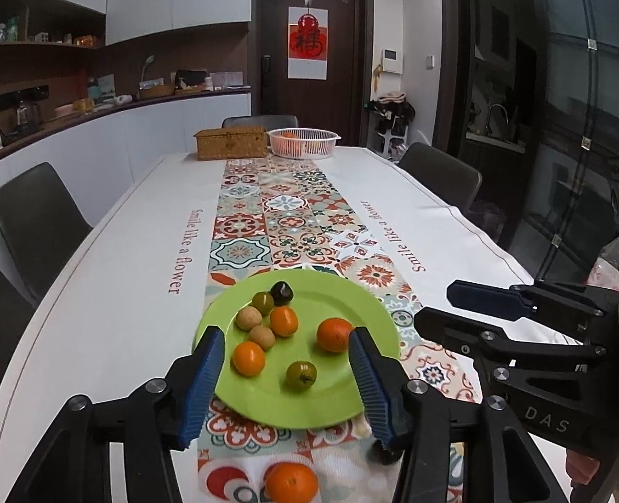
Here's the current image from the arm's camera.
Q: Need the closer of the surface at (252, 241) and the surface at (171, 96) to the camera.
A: The surface at (252, 241)
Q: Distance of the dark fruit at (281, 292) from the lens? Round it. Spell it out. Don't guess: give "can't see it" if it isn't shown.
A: Thirty-three centimetres
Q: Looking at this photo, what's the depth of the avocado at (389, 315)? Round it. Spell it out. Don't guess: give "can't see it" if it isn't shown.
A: can't see it
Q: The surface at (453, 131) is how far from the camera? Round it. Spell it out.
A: One hundred sixty-eight centimetres
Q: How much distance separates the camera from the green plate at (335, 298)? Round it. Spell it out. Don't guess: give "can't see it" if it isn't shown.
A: Thirty-five centimetres
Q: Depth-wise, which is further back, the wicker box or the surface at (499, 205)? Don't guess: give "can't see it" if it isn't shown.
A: The surface at (499, 205)
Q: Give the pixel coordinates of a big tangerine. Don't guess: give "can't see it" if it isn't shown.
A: (334, 334)
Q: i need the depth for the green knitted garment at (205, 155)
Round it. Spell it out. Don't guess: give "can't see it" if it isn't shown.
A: can't see it
